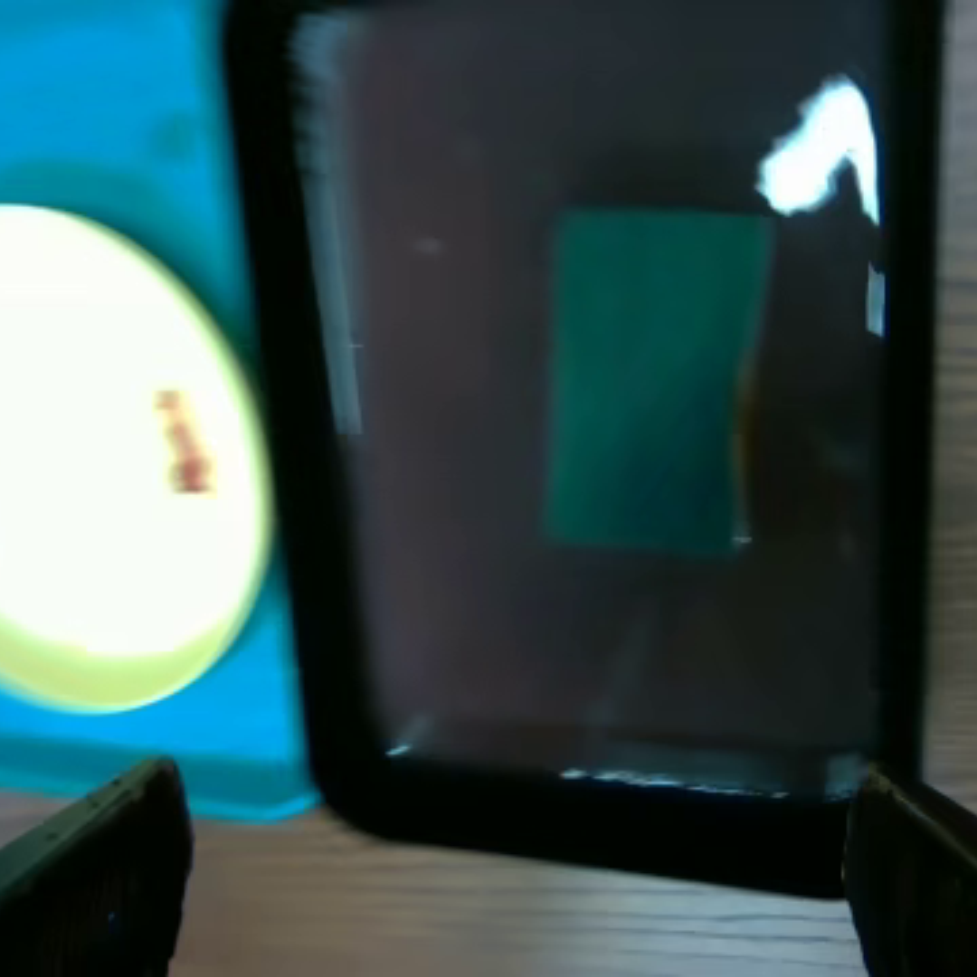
Operator: Report fingertip-to-yellow plate @ (x=47, y=446) range. A rough figure will do.
Robot: 30 cm
